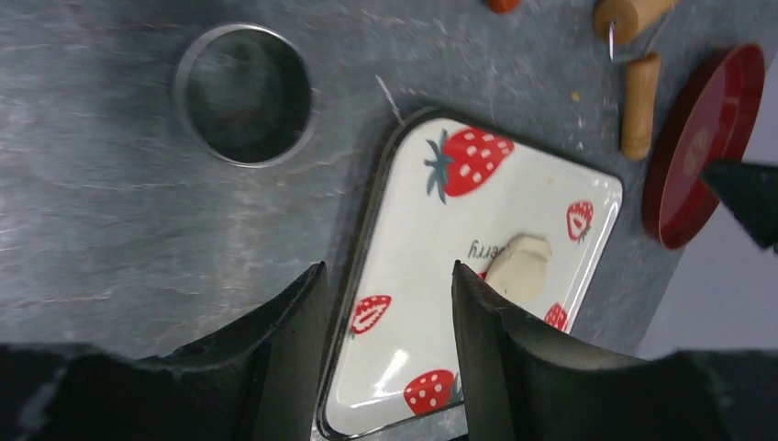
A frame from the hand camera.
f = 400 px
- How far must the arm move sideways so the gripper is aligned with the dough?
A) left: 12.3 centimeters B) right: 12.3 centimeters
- B
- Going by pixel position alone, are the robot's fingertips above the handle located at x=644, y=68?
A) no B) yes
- A
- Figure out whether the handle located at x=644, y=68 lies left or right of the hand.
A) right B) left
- A
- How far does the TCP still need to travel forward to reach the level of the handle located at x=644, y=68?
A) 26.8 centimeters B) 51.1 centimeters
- A
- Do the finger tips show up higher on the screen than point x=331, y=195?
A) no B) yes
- A
